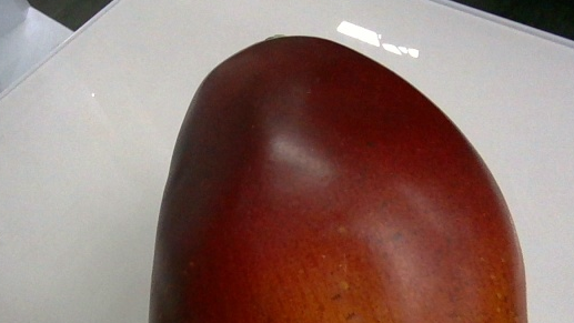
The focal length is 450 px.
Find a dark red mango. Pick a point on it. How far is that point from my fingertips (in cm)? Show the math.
Where the fingertips would meet: at (319, 305), depth ≈ 10.0 cm
Dark red mango: at (338, 318), depth ≈ 5.8 cm
Ahead = object depth − fingertip depth = 5.8 − 10.0 = -4.2 cm
Right of the fingertips ≈ -0.1 cm
Down from the fingertips ≈ -0.8 cm
Straight-line distance = √(ahead² + right² + down²) = √((-4.2)² + (-0.1)² + (-0.8)²) = 4.3 cm
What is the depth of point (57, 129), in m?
0.206
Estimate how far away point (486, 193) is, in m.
0.069
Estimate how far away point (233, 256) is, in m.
0.062
